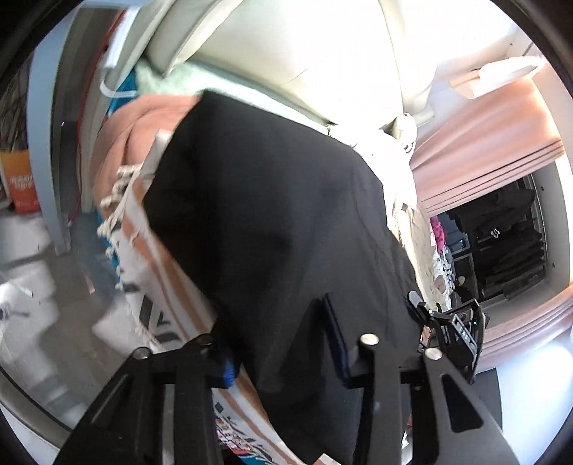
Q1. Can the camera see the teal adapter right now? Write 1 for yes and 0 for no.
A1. 0

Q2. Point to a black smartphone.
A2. No black smartphone visible

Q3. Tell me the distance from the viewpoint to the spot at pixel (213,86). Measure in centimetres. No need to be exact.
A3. 30

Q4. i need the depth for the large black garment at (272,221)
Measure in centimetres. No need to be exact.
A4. 10

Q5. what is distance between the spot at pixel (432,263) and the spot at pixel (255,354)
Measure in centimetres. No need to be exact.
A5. 184

